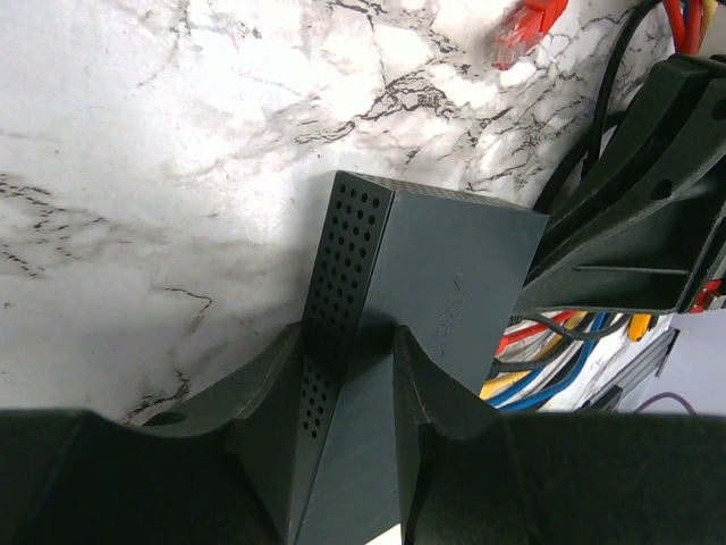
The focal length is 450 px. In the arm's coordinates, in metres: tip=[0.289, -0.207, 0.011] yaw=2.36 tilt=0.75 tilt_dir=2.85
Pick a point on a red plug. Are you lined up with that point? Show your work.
Red plug: pixel (535, 17)
Where the gripper would land, going straight down: (346, 334)
Offset right in the image ≈ 0.097 m
Offset up in the image ≈ 0.092 m
Image right, in the arm's axes = (cos(yaw), sin(yaw)) = (cos(2.36), sin(2.36)) = (-0.710, 0.704)
Image up, in the arm's axes = (-sin(yaw), cos(yaw)) = (-0.704, -0.710)
Move = offset right * image right + offset up * image up = 0.097 * (-0.710, 0.704) + 0.092 * (-0.704, -0.710) = (-0.134, 0.003) m
Target = tip + move = (0.289, -0.207) + (-0.134, 0.003) = (0.155, -0.204) m
Length of the move = sqrt((-0.134)^2 + 0.003^2) = 0.134 m
Lined up (within 0.02 m)? 0.134 >= 0.02, so no
